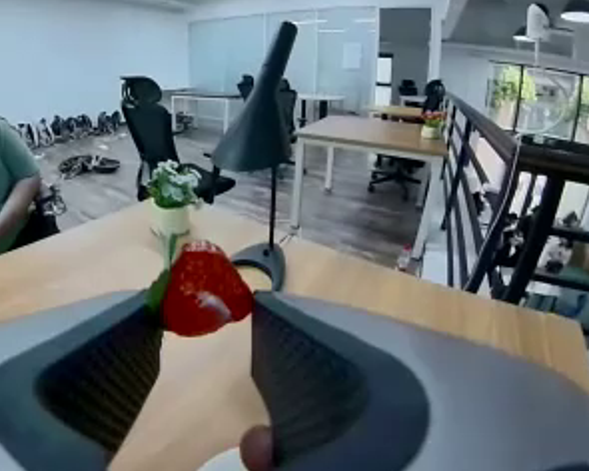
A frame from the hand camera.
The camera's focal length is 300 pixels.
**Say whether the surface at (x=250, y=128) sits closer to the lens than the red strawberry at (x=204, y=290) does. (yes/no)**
no

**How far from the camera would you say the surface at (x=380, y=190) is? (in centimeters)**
around 320.4 cm

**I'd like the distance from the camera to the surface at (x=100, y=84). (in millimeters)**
around 4164 mm

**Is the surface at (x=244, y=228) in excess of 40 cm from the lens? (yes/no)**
yes

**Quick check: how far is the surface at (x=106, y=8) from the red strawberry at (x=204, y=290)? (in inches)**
around 247.6 in

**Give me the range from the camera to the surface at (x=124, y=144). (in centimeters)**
around 406.1 cm

